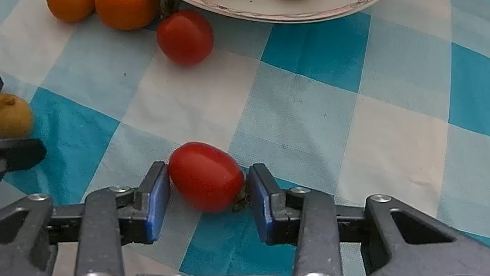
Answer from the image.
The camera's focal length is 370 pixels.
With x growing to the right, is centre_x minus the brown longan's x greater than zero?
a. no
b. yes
b
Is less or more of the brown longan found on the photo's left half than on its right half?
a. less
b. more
b
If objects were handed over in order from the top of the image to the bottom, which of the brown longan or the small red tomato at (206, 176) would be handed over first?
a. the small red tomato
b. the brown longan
b
